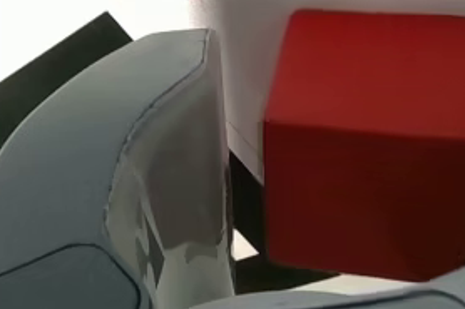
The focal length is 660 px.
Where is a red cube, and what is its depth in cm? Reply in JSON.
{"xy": [377, 116], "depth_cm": 11.5}
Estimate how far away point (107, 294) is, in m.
0.070
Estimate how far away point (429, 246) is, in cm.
12.1
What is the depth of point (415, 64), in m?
0.126
